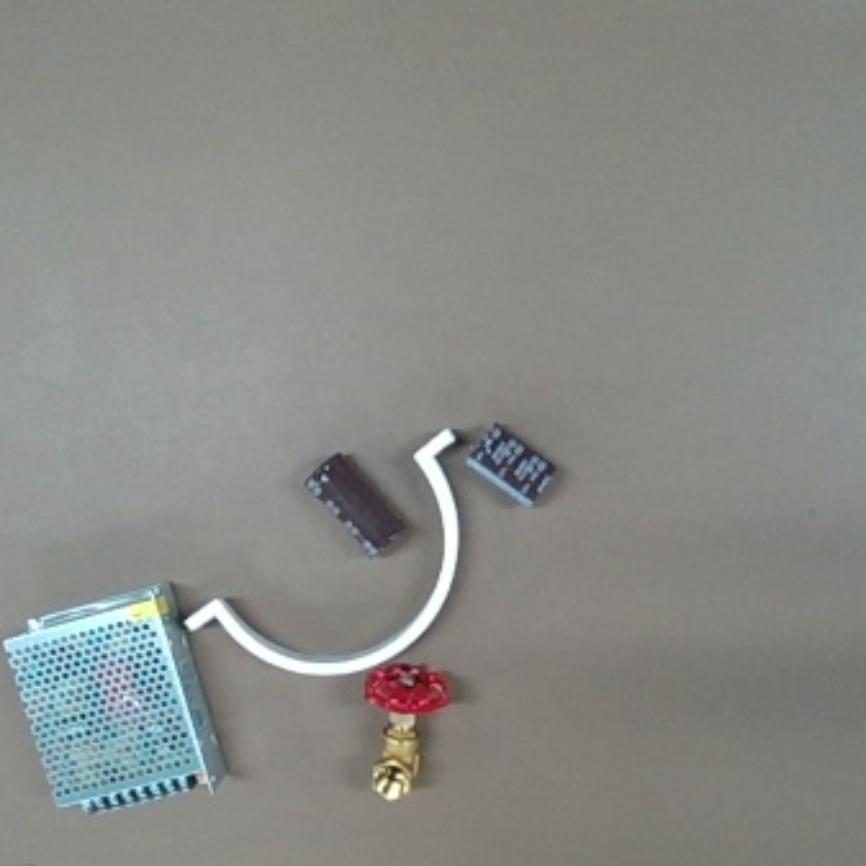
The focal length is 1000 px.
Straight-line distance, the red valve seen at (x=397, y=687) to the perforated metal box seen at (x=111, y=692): 6.7 in.
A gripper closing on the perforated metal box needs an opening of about 4.1 in.
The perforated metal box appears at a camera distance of 23.5 in.
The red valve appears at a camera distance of 23.2 in.
